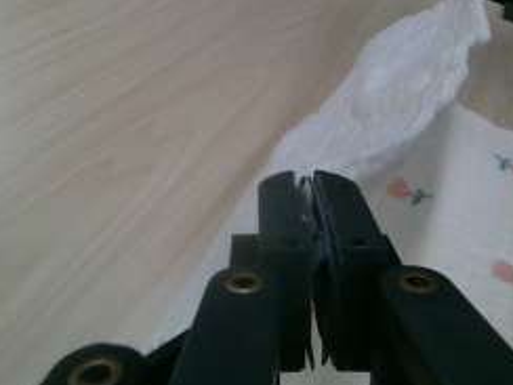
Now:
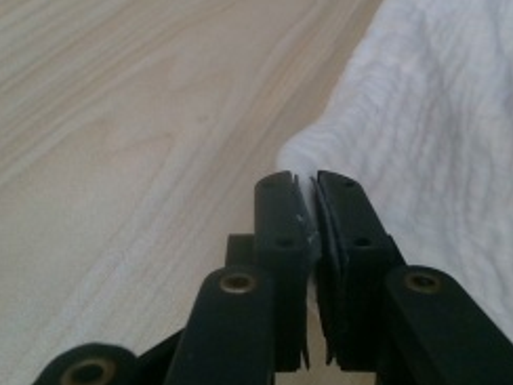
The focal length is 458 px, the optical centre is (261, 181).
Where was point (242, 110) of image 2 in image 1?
[199, 150]
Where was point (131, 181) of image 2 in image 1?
[121, 193]
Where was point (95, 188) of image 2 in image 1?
[99, 197]
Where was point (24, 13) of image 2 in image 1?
[60, 101]
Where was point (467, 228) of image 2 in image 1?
hidden
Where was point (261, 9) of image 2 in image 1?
[218, 89]
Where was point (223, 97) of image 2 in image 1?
[187, 143]
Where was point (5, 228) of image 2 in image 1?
[43, 218]
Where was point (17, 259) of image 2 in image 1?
[49, 235]
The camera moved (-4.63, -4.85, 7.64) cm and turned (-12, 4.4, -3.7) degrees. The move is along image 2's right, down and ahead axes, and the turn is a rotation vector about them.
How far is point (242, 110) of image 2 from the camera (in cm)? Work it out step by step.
Same point in image 1: (199, 150)
Lens distortion: small
With the camera's turn undone = (199, 150) rotated by (12, -4.4, 3.7) degrees = (165, 44)
Shift in x = 165 − 242 = -77 px
Pixels from centre = 165 − 261 = -96 px
Depth = (focal length × move right − pixels from centre × move ahead) ÷ shift = (458 × (-4.63) − (-96) × 7.64) ÷ (-77) = (-2120.54 − (-733.44)) ÷ (-77) = -1387.1 ÷ (-77) = 18.0 cm
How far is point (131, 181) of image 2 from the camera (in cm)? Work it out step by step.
Same point in image 1: (121, 193)
Lens distortion: small
With the camera's turn undone = (121, 193) rotated by (12, -4.4, 3.7) degrees = (81, 84)
Shift in y = 84 − 181 = -97 px
Pixels from centre = 84 − 181 = -97 px
Depth = (focal length × move down − pixels from centre × move ahead) ÷ shift = (458 × (-4.85) − (-97) × 7.64) ÷ (-97) = (-2221.3 − (-741.08)) ÷ (-97) = -1480.22 ÷ (-97) = 15.3 cm
